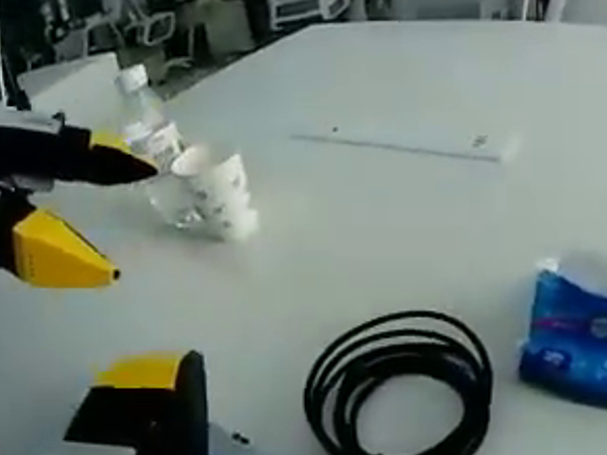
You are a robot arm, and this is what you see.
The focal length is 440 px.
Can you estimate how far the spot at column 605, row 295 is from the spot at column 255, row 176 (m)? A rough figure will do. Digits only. 0.43
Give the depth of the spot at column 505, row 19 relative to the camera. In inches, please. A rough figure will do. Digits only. 37
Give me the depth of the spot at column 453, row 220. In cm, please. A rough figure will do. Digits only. 39
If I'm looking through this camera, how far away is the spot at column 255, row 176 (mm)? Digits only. 554
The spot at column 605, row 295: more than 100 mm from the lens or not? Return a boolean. true
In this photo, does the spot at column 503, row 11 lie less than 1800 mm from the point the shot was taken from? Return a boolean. true
